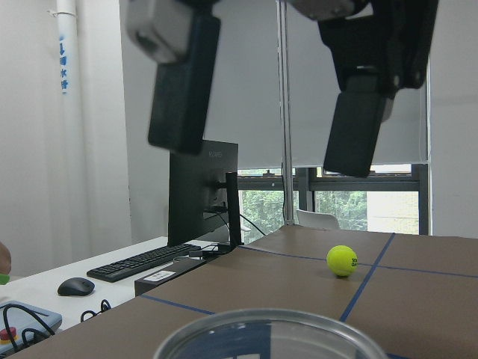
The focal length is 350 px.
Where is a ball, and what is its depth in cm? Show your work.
Location: (342, 263)
Edges: (326, 261), (357, 261)
Apparent size = 357 − 326 = 31 px
Actual size ≈ 6.7 cm
Depth = focal length × actual size / apparent size = 350 × 6.7 / 31 = 75.6 cm
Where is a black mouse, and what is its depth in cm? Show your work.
Location: (77, 286)
Edges: (59, 286), (94, 286)
Apparent size = 94 − 59 = 35 px
Actual size ≈ 10.0 cm
Depth = focal length × actual size / apparent size = 350 × 10.0 / 35 = 100.0 cm
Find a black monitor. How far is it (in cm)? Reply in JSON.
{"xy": [203, 179], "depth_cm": 114.3}
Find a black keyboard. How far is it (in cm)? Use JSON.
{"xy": [113, 272], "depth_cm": 114.9}
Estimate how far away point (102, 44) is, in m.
2.27
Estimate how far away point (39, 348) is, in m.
0.52
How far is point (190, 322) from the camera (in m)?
0.58
